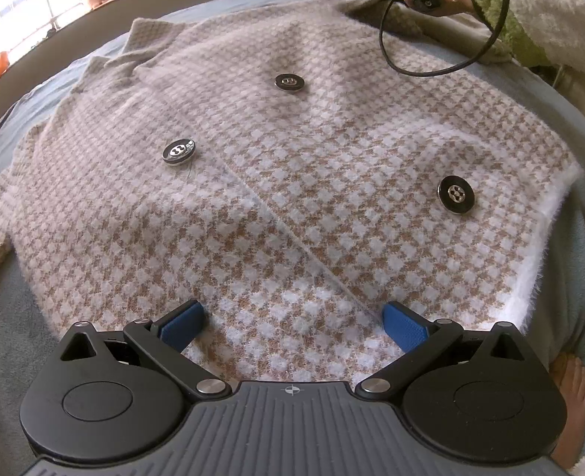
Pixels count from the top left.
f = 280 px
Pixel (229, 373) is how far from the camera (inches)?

5.0in or so.

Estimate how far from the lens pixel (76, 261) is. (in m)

Around 0.154m.

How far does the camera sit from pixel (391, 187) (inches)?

That's 7.1in.

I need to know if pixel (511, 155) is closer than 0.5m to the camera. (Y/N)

Y

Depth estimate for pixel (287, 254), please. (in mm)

160mm, roughly.

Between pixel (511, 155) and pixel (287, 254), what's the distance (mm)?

I'd say 217mm.

